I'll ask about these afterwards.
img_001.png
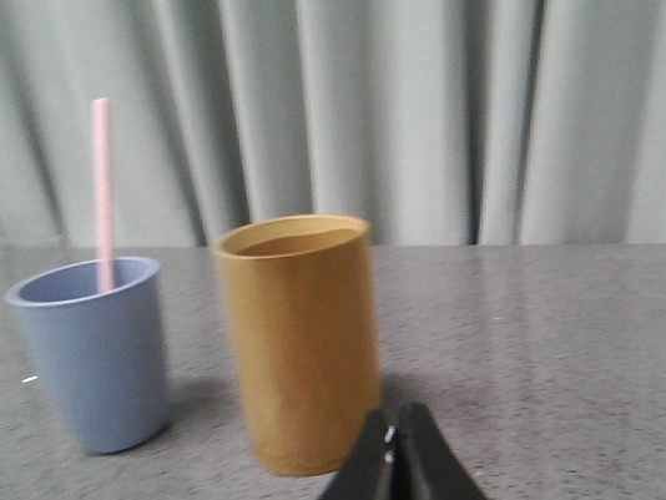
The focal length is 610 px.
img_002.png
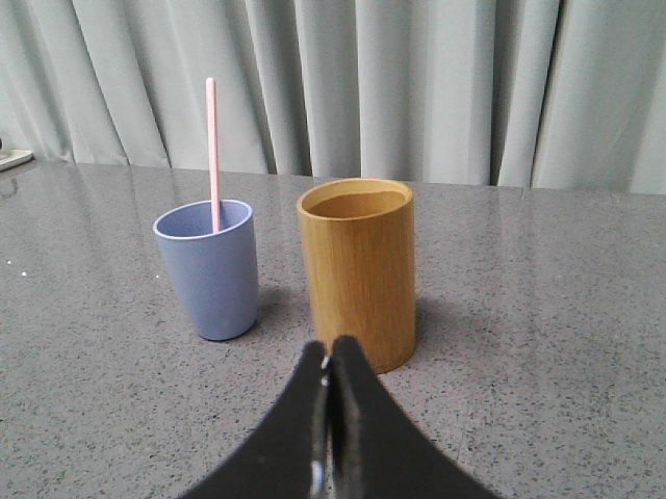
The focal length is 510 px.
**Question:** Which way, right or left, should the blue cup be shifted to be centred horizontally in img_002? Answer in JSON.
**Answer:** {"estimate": "right"}

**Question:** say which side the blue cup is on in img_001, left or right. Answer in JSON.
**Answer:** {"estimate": "left"}

